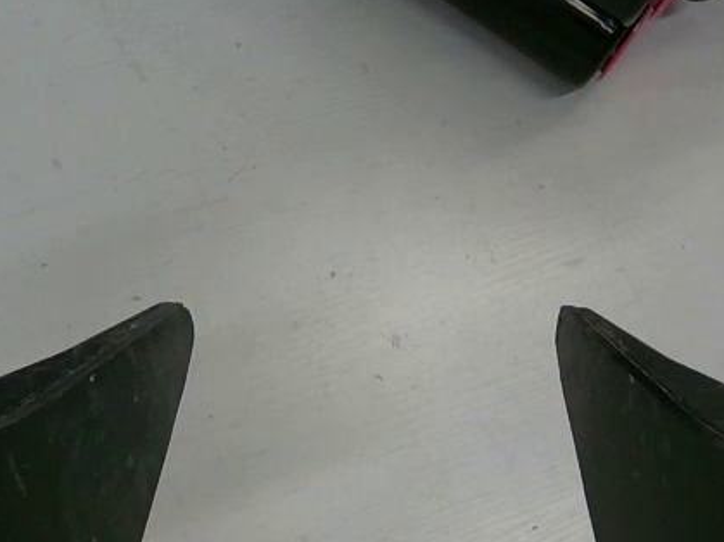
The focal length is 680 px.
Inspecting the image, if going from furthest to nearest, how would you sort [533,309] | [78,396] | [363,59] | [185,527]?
[363,59], [533,309], [185,527], [78,396]

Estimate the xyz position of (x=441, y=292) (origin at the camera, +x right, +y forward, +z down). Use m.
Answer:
(0.040, 0.340, 0.011)

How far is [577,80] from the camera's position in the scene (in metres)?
0.345

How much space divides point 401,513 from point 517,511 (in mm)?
54

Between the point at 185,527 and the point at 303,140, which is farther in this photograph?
the point at 303,140

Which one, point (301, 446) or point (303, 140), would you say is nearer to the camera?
point (301, 446)

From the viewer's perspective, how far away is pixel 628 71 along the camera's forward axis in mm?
378

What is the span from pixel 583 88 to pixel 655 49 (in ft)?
0.180

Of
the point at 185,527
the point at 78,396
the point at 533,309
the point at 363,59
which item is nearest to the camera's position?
the point at 78,396

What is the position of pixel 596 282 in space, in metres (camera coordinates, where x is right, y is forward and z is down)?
(0.122, 0.346, 0.006)

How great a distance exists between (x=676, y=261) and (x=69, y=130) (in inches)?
12.71

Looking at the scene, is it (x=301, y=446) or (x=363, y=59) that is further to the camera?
(x=363, y=59)

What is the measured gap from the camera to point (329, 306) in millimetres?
335

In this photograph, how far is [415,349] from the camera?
1.092ft

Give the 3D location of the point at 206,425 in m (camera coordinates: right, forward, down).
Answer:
(-0.071, 0.319, 0.071)

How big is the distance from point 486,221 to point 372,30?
126mm

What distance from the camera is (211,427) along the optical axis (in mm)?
319

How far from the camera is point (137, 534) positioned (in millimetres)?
127

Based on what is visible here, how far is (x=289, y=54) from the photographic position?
0.367 metres

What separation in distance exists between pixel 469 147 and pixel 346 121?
6.7 cm

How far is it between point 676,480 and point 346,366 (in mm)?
249

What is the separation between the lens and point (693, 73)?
1.248ft

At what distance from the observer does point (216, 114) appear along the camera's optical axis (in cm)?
35.6
